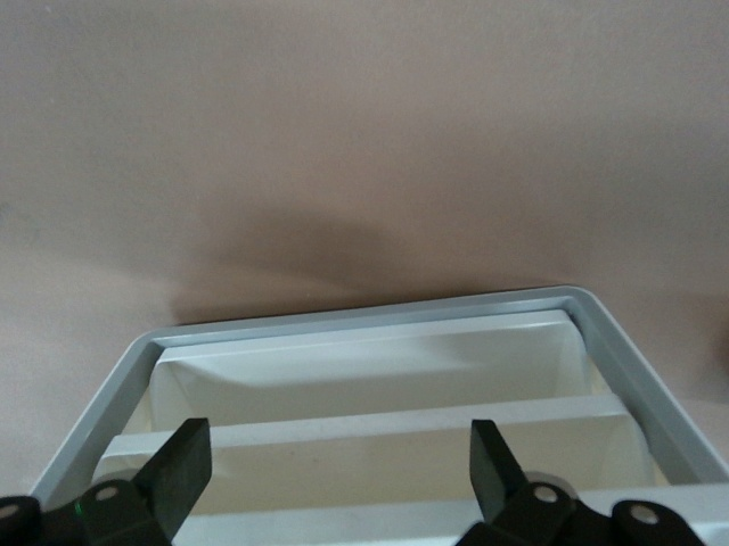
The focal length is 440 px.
### What's the depth of the surface at (115, 502) in this frame, in cm?
It's roughly 10.1 centimetres from the lens.

### What depth does the camera see the surface at (687, 94) at, in cm?
20.8 centimetres, roughly.

### Find the stacked cream drawer fronts. Give the pixel, then the depth in cm.
(366, 449), 21.0 centimetres

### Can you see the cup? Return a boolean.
False

